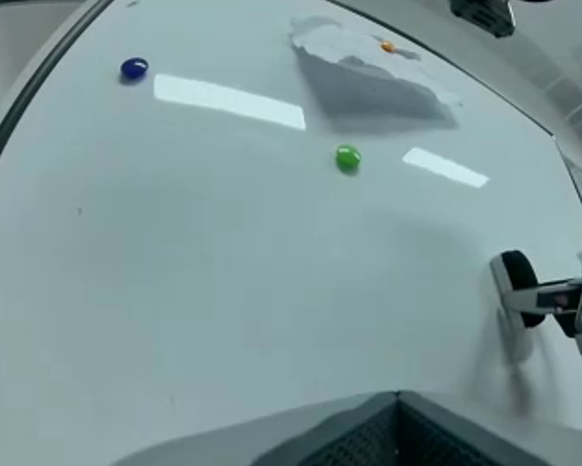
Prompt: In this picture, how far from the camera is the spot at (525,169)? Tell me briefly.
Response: It's about 0.484 m away.

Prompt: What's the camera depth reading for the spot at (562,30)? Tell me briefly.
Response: I'd estimate 1.568 m.

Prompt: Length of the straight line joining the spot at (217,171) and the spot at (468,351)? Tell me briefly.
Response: I get 0.321 m.

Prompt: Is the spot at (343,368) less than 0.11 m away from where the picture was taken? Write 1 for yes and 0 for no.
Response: 0

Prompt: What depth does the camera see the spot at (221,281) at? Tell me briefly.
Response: Roughly 0.229 m from the viewpoint.

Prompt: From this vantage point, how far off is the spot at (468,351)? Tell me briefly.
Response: I'd estimate 0.251 m.

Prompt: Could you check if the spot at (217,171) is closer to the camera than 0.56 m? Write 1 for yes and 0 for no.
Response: 1

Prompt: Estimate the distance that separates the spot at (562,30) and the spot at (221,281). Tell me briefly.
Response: I get 3.521 m.

